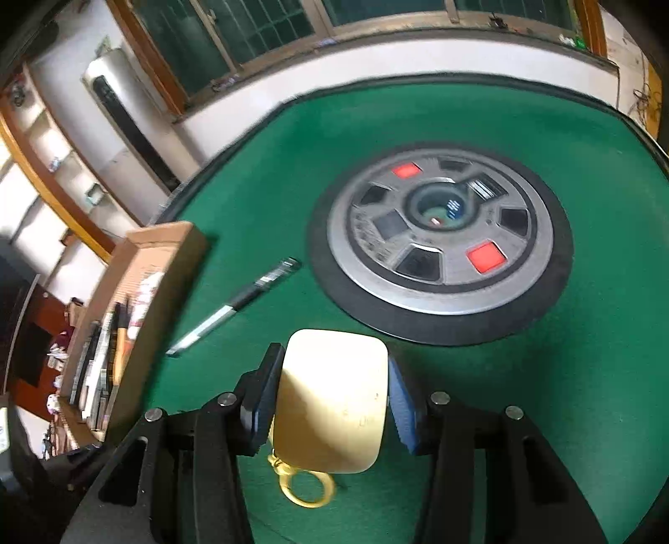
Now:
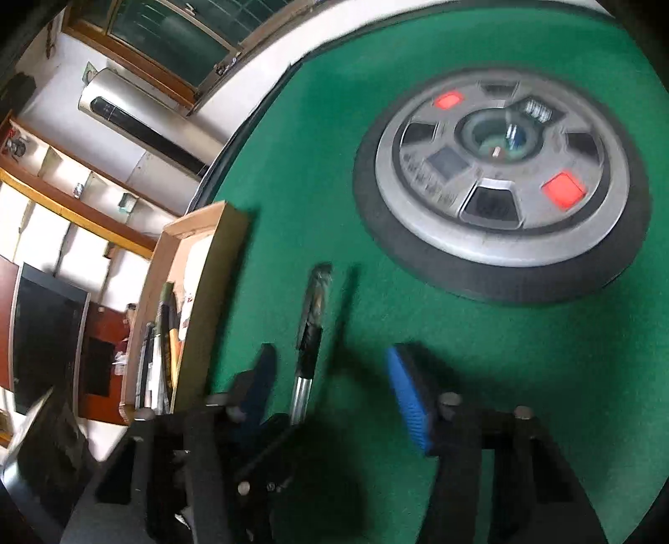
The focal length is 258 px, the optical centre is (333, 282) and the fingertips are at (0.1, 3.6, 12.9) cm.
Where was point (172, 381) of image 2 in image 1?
[115, 377]
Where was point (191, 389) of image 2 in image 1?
[134, 388]
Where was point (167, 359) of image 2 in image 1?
[113, 355]
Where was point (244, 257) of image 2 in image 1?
[199, 277]
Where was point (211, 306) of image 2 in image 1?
[162, 315]
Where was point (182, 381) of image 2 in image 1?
[126, 378]
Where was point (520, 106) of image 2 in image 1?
[467, 184]
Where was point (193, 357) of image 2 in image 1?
[141, 356]
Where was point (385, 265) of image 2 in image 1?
[322, 301]
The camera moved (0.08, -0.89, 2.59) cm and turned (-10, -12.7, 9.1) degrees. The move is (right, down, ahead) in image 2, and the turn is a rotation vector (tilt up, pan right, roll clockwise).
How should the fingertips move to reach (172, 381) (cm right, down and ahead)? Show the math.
In image 1: (115, 377)
Lens distortion: too large to triangulate
Depth ≈ 20.8 cm
Right of the camera ≈ -16.0 cm
Down from the camera ≈ 9.9 cm
From the fingertips = (right, down, depth) − fingertips = (-16.0, 9.9, 20.8) − (0.1, 3.6, 12.9) = (-16.1, 6.3, 7.9) cm
Between the fingers? no
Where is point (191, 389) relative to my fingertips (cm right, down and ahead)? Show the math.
In image 1: (134, 388)
Lens distortion: too large to triangulate
Depth ≈ 19.8 cm
Right of the camera ≈ -13.1 cm
Down from the camera ≈ 10.0 cm
From the fingertips = (right, down, depth) − fingertips = (-13.1, 10.0, 19.8) − (0.1, 3.6, 12.9) = (-13.2, 6.4, 6.9) cm
Between the fingers? no
